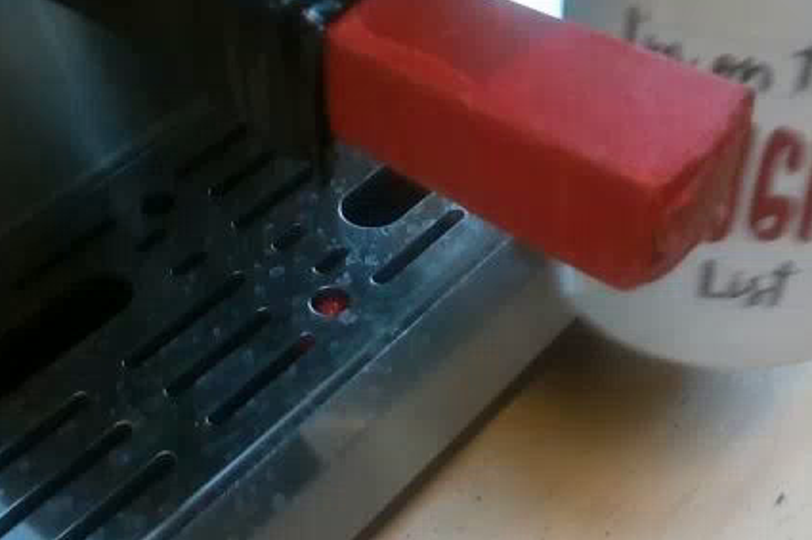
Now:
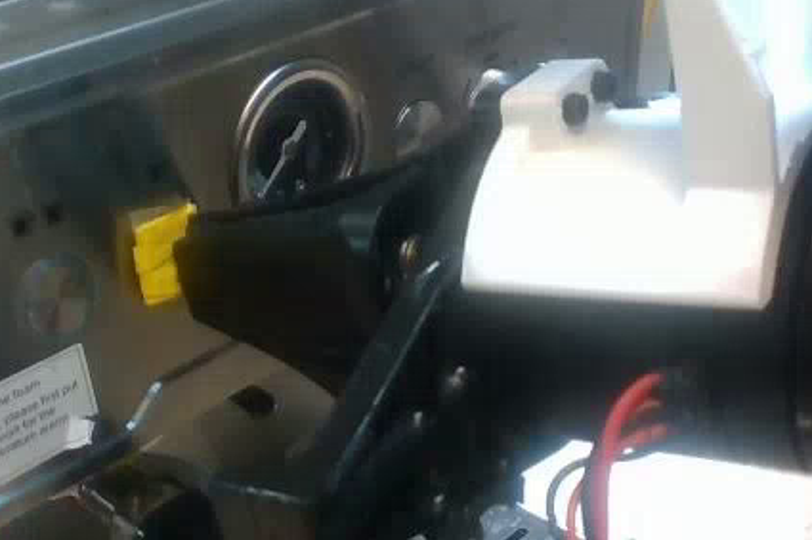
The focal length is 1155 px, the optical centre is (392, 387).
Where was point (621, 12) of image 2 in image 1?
out of view
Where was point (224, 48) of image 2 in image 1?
out of view
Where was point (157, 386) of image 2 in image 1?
out of view
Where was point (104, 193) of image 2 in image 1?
out of view
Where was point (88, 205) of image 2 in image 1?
out of view
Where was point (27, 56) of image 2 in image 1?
out of view
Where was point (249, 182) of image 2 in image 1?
out of view
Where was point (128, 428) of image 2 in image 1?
out of view
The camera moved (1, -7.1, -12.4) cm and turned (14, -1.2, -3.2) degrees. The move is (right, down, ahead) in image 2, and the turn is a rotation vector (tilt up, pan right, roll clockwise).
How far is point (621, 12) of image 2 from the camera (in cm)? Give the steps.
Match in image 1: out of view, so can't triangulate
Depth ≈ 36.8 cm
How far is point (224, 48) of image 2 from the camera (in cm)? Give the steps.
Match in image 1: out of view, so can't triangulate
Depth ≈ 25.9 cm
